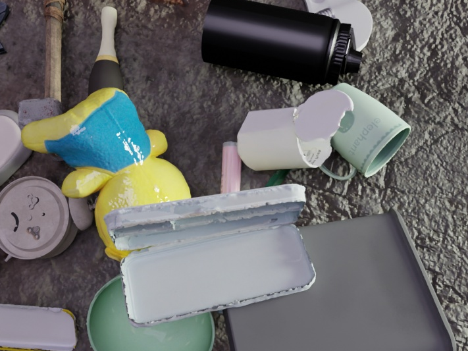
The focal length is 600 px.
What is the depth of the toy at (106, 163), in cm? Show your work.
Endpoints: (28, 124), (127, 255)
Real span: about 19.2 cm
Span in pixels = sqrt((127 - 28)^2 + (255 - 124)^2) = 164 px
Depth = focal length * real span / span in pixels = 600 * 19.2 / 164 = 70.2 cm
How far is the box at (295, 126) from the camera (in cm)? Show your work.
Endpoints: (236, 140), (354, 107)
Real span: about 14.6 cm
Span in pixels = sqrt((354 - 236)^2 + (140 - 107)^2) = 123 px
Depth = focal length * real span / span in pixels = 600 * 14.6 / 123 = 71.2 cm
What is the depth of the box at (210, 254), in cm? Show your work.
Endpoints: (121, 270), (304, 243)
Real span: about 19.2 cm
Span in pixels = sqrt((304 - 121)^2 + (270 - 243)^2) = 185 px
Depth = focal length * real span / span in pixels = 600 * 19.2 / 185 = 62.3 cm
